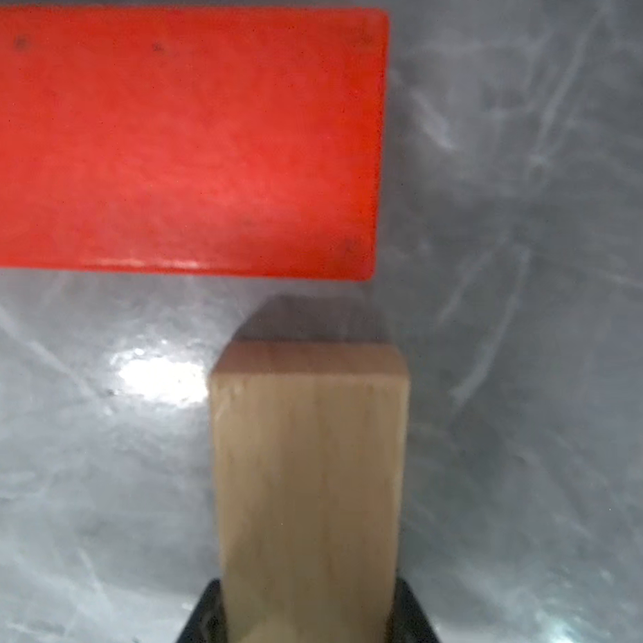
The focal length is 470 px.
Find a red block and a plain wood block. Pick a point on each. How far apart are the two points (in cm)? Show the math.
Red block: at (128, 138), depth ≈ 5.8 cm
Plain wood block: at (307, 406), depth ≈ 6.7 cm
Offset in the image plane ≈ 4.0 cm
Depth offset = 6.7 − 5.8 = 0.9 cm
Distance = √(offset in the image plane² + depth offset²) = √(4.0² + 0.9²) = 4.1 cm
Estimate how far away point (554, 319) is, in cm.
7.7
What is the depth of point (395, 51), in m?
0.066
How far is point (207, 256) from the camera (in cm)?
6.3
